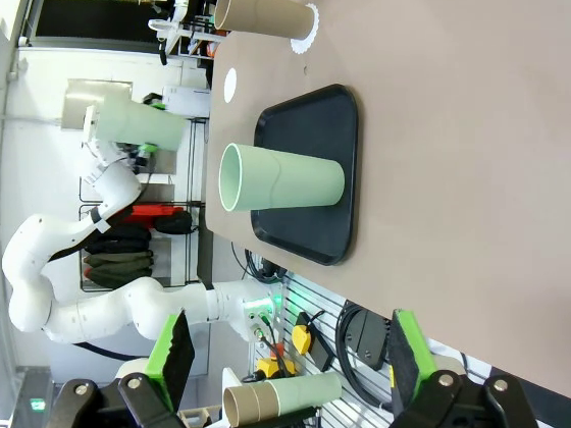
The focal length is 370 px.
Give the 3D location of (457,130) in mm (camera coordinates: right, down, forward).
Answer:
(176, -85, 343)

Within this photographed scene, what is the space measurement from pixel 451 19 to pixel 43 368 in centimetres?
525.1

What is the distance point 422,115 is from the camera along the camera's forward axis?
0.38 meters

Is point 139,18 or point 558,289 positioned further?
point 139,18

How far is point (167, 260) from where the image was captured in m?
4.27

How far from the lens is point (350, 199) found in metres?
0.49

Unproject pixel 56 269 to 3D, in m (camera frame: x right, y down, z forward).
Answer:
(-2.684, 0.643, 3.712)

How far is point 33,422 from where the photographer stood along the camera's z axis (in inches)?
118.25

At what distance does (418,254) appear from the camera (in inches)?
15.38

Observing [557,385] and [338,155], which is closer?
[557,385]

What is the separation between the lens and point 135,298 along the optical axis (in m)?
0.88

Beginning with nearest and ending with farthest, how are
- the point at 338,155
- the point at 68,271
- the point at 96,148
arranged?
the point at 338,155, the point at 96,148, the point at 68,271

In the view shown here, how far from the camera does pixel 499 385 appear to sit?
9.1 centimetres

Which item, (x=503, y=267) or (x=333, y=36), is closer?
(x=503, y=267)

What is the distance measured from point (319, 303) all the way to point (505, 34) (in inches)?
26.75

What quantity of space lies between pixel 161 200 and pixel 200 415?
8.035 ft

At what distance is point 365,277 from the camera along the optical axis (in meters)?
0.47

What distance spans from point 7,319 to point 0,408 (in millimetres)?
1120

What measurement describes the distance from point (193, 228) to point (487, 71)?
409.7cm

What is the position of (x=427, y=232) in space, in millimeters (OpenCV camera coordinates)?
(154, 20, 379)

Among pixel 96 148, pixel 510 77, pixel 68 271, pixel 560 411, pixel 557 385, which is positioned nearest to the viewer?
pixel 557 385

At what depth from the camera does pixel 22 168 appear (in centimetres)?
345.2

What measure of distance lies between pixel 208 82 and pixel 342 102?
4081mm
